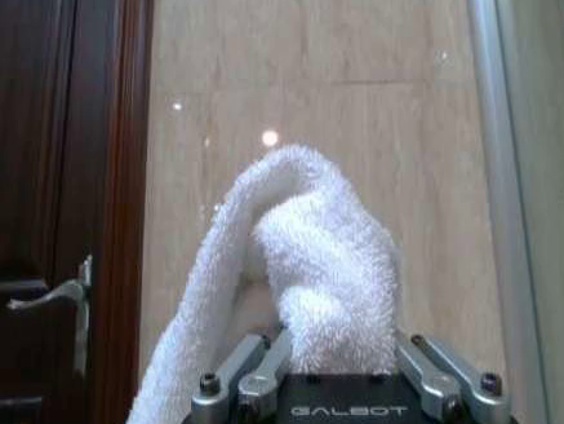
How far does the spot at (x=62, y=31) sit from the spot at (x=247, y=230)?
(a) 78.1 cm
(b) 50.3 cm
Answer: (a) 78.1 cm
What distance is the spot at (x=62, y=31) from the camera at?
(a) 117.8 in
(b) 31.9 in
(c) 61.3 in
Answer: (b) 31.9 in
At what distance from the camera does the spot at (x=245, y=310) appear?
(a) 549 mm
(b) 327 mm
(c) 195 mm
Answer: (c) 195 mm
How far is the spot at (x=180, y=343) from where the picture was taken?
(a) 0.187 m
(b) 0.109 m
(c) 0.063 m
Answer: (a) 0.187 m
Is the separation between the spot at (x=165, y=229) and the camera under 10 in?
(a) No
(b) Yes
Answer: (a) No
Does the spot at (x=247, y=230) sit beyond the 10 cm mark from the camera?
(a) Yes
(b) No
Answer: (a) Yes
